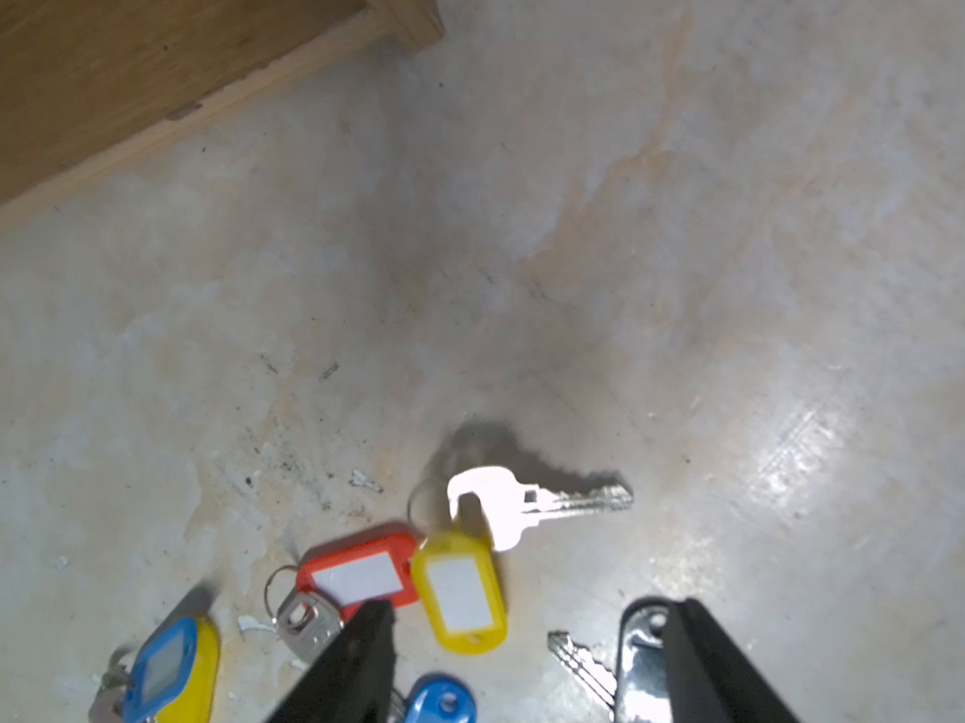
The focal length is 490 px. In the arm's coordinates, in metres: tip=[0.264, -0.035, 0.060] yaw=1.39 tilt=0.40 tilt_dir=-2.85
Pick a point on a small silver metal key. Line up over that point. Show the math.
Small silver metal key: pixel (515, 502)
Spot straight below the gripper: (544, 510)
Error right in the picture ≈ -0.009 m
Error up in the picture ≈ 0.002 m
Picture right, in the arm's axes = (cos(yaw), sin(yaw)) = (cos(1.39), sin(1.39)) = (0.180, 0.984)
Picture up, in the arm's axes = (-sin(yaw), cos(yaw)) = (-0.984, 0.180)
Move = error right * picture right + error up * picture up = -0.009 * (0.180, 0.984) + 0.002 * (-0.984, 0.180) = (-0.004, -0.008) m
Goal = tip + move = (0.264, -0.035) + (-0.004, -0.008) = (0.260, -0.043) m
Length of the move = sqrt((-0.004)^2 + (-0.008)^2) = 0.009 m
Lined up to begin with (within 0.02 m)? 0.009 < 0.02, so yes
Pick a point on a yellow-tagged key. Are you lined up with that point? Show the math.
Yellow-tagged key: pixel (452, 564)
Spot straight below the gripper: (544, 510)
Error right in the picture ≈ -0.024 m
Error up in the picture ≈ -0.009 m
Picture right, in the arm's axes = (cos(yaw), sin(yaw)) = (cos(1.39), sin(1.39)) = (0.180, 0.984)
Picture up, in the arm's axes = (-sin(yaw), cos(yaw)) = (-0.984, 0.180)
Move = error right * picture right + error up * picture up = -0.024 * (0.180, 0.984) + (-0.009) * (-0.984, 0.180) = (0.005, -0.025) m
Goal = tip + move = (0.264, -0.035) + (0.005, -0.025) = (0.269, -0.060) m
Length of the move = sqrt(0.005^2 + (-0.025)^2) = 0.025 m
Lined up (within 0.02 m)? 0.025 >= 0.02, so no
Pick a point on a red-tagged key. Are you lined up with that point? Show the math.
Red-tagged key: pixel (359, 569)
Spot straight below the gripper: (544, 510)
Error right in the picture ≈ -0.060 m
Error up in the picture ≈ -0.022 m
Picture right, in the arm's axes = (cos(yaw), sin(yaw)) = (cos(1.39), sin(1.39)) = (0.180, 0.984)
Picture up, in the arm's axes = (-sin(yaw), cos(yaw)) = (-0.984, 0.180)
Move = error right * picture right + error up * picture up = -0.060 * (0.180, 0.984) + (-0.022) * (-0.984, 0.180) = (0.011, -0.063) m
Goal = tip + move = (0.264, -0.035) + (0.011, -0.063) = (0.275, -0.098) m
Length of the move = sqrt(0.011^2 + (-0.063)^2) = 0.064 m
Lined up (within 0.02 m)? 0.064 >= 0.02, so no
